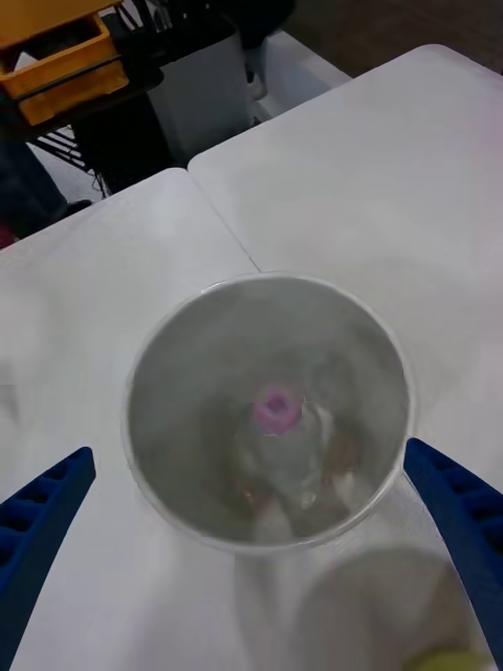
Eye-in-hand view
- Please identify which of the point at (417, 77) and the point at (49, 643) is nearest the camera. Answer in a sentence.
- For the point at (417, 77) versus the point at (49, 643), closer to the camera is the point at (49, 643).
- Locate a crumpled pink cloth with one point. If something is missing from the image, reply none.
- none
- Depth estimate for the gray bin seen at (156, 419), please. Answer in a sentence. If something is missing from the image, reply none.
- The camera's distance to the gray bin seen at (156, 419) comes out to 33.1 centimeters.
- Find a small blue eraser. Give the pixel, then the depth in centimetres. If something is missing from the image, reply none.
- none
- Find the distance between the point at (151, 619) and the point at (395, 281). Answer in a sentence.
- The distance from the point at (151, 619) to the point at (395, 281) is 51.3 centimeters.
